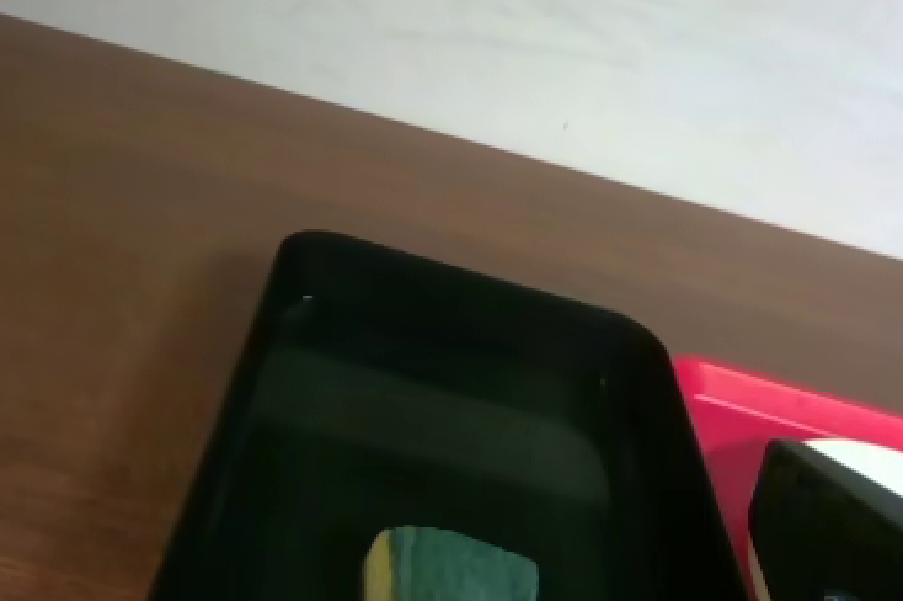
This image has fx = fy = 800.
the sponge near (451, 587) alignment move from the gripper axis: 1 inch to the right and 6 inches down.
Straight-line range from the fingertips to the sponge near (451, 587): 7 inches.
